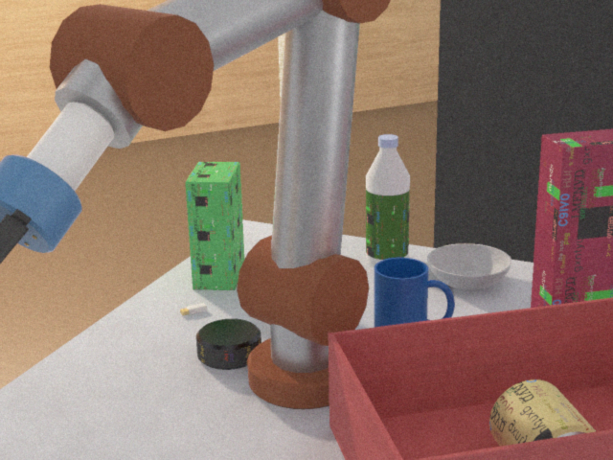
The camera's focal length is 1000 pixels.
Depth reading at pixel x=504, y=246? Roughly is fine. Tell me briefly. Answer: Close to 8 ft.
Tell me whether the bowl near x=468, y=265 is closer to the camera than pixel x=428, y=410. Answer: No
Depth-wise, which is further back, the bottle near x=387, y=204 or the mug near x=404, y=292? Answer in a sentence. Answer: It's the bottle.
